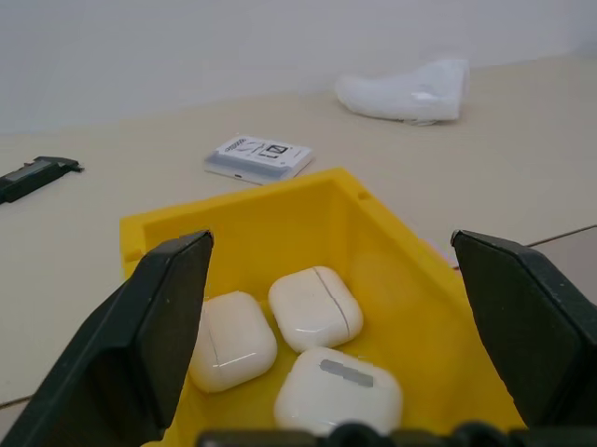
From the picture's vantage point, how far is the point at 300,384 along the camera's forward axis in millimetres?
157

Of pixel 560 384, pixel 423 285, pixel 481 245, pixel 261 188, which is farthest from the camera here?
pixel 261 188

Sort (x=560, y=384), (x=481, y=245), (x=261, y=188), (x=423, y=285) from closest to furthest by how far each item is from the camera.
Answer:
(x=560, y=384) < (x=481, y=245) < (x=423, y=285) < (x=261, y=188)

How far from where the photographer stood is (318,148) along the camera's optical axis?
1.329ft

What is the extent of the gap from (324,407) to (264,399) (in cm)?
3.7

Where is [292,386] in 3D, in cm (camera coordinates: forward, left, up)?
(15.8, 0.3, -7.0)

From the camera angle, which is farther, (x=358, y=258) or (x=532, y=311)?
(x=358, y=258)

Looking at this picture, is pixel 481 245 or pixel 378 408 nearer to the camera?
pixel 481 245

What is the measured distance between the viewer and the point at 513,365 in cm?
7.5

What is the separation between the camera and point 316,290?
198 millimetres

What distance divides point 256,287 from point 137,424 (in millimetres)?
144

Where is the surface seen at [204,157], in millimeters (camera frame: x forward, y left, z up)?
(394, 102, 70)

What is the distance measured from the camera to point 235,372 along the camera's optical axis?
0.170 m

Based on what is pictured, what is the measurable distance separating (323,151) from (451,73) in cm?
19.8

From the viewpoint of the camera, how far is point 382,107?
1.494 feet

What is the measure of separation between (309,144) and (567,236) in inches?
10.04

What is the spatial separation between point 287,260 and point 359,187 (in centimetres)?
5.8

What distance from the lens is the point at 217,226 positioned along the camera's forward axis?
184mm

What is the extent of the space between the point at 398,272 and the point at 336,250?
2.20 inches

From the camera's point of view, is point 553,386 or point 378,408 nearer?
point 553,386

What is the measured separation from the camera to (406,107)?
445 mm

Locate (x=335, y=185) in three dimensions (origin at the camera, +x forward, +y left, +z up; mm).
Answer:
(191, -18, 20)

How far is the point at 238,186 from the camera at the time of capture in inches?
13.54
